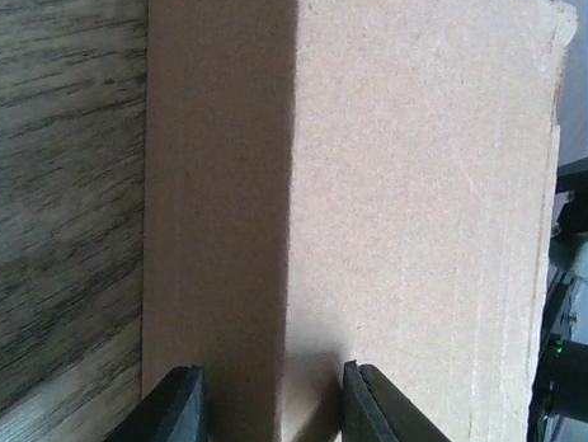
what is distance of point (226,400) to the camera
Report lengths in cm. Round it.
9

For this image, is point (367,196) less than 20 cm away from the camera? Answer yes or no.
yes

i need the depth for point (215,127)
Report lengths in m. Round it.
0.09

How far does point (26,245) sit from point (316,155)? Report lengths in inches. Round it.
2

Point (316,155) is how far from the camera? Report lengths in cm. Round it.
8

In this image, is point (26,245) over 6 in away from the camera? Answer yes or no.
no

